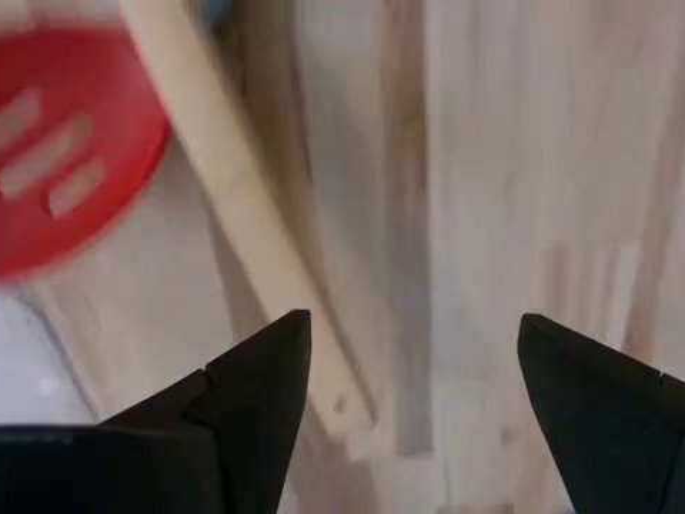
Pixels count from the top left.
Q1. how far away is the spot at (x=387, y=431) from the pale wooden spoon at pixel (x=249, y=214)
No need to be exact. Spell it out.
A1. One hundred thirty-four millimetres.

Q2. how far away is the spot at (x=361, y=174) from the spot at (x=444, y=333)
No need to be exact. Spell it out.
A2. Eighty millimetres.

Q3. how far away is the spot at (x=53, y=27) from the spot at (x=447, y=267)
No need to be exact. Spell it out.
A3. One hundred sixty millimetres.

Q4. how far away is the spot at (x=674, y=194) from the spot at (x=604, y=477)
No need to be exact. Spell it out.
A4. One hundred fifty millimetres.

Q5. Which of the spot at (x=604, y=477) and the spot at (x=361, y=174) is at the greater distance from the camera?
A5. The spot at (x=361, y=174).

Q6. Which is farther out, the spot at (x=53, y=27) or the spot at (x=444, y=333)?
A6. The spot at (x=444, y=333).

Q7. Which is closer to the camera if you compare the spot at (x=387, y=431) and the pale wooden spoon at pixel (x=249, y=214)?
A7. The pale wooden spoon at pixel (x=249, y=214).

